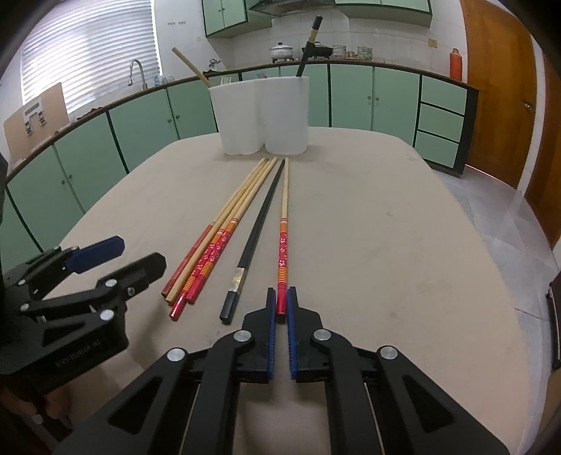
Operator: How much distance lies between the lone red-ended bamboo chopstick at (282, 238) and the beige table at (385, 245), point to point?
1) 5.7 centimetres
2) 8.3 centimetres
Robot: 2
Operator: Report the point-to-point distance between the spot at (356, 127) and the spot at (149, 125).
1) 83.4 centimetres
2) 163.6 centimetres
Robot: 2
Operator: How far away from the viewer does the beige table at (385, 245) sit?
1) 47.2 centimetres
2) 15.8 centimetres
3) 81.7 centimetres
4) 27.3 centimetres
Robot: 2
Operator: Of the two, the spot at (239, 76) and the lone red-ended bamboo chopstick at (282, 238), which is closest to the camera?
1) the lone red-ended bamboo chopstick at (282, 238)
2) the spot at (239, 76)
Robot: 1
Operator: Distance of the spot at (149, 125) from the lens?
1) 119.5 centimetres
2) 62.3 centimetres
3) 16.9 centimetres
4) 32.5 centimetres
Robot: 1
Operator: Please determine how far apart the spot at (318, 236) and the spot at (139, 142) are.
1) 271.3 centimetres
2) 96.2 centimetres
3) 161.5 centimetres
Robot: 3
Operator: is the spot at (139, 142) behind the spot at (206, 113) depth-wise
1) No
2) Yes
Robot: 1
